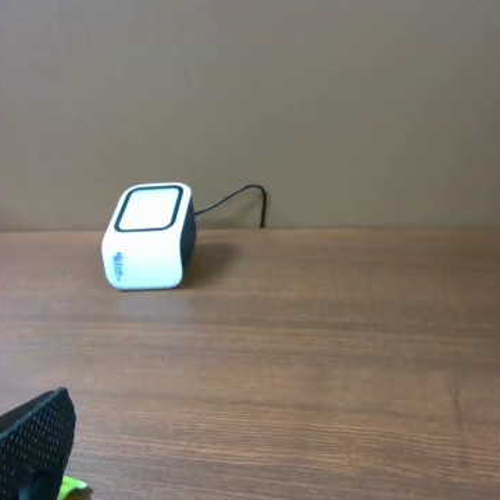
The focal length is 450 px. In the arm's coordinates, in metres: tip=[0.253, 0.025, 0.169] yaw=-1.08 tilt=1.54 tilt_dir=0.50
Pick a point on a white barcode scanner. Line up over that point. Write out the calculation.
White barcode scanner: pixel (150, 231)
Going straight down, the gripper lands: below the image
Error right in the image ≈ -0.165 m
Error up in the image ≈ 0.382 m
Image right, in the arm's axes = (cos(yaw), sin(yaw)) = (cos(-1.08), sin(-1.08)) = (0.471, -0.882)
Image up, in the arm's axes = (-sin(yaw), cos(yaw)) = (0.882, 0.471)
Move = error right · image right + error up · image up = -0.165 · (0.471, -0.882) + 0.382 · (0.882, 0.471) = (0.259, 0.325) m
New position = tip + move = (0.253, 0.025) + (0.259, 0.325) = (0.512, 0.350) m
Distance to move = √(0.259² + 0.325²) = 0.416 m
Lined up already (within 0.02 m)? 0.416 ≥ 0.02, so no
